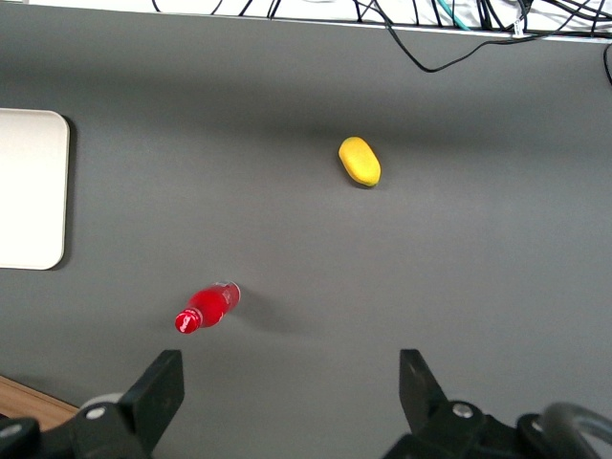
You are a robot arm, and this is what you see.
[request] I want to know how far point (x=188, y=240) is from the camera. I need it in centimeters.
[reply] It's 64.3 centimeters away.
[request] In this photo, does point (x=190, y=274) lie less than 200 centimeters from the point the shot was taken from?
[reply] Yes
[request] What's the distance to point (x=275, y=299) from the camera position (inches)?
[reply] That's 25.3 inches.
